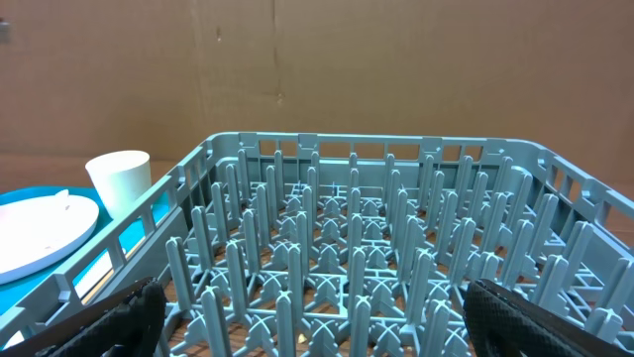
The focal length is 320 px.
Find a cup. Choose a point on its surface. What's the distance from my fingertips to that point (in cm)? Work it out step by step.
Where the fingertips would meet: pixel (313, 295), depth ≈ 9.5 cm
Cup: pixel (117, 170), depth ≈ 45.1 cm
Forward = object depth − fingertip depth = 45.1 − 9.5 = 35.6 cm
Right of the fingertips ≈ -27.8 cm
Down from the fingertips ≈ -4.5 cm
Distance = √(forward² + right² + down²) = √(35.6² + (-27.8)² + (-4.5)²) = 45.4 cm
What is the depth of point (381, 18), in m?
0.517
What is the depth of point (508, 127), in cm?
56.3
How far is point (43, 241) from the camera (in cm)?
39.7
